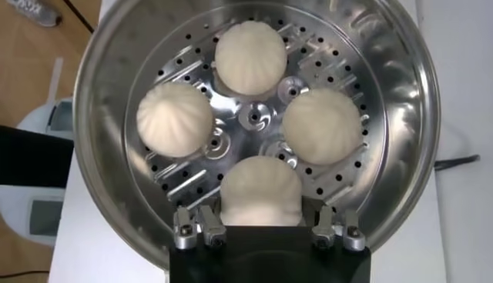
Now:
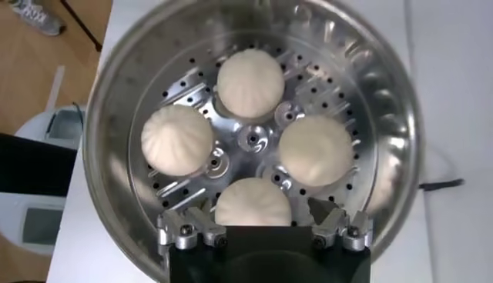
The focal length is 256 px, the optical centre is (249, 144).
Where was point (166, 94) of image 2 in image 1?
[161, 72]
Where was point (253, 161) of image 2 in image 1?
[255, 140]
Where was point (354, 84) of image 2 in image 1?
[362, 56]
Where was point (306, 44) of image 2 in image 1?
[309, 15]
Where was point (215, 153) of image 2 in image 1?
[215, 133]
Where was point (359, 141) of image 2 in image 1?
[367, 116]
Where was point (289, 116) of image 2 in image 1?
[292, 91]
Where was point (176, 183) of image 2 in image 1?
[174, 165]
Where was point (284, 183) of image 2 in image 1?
[289, 162]
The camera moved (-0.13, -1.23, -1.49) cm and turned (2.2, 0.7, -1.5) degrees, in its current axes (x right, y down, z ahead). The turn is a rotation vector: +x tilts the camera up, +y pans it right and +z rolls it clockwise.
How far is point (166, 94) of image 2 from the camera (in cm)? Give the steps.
In image 1: (161, 72)
Lens distortion: small
Corrected for the turn = (161, 72) rotated by (-2.2, -0.7, 1.5) degrees = (160, 80)
Disparity in y = 80 - 94 = -14 px
Pixels from centre = 80 - 144 = -64 px
Depth = (focal length * move down - pixels from centre * move ahead) / disparity = (256 * (-1.23) - (-64) * (-1.49)) / (-14) = (-314.88 - 95.36) / (-14) = -410.24 / (-14) = 29.3 cm
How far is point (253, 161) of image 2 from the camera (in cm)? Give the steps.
In image 1: (255, 140)
Lens distortion: small
Corrected for the turn = (255, 140) rotated by (-2.2, -0.7, 1.5) degrees = (252, 150)
Disparity in y = 150 - 161 = -11 px
Pixels from centre = 150 - 144 = 6 px
Depth = (focal length * move down - pixels from centre * move ahead) / disparity = (256 * (-1.23) - 6 * (-1.49)) / (-11) = (-314.88 - (-8.94)) / (-11) = -305.94 / (-11) = 27.8 cm
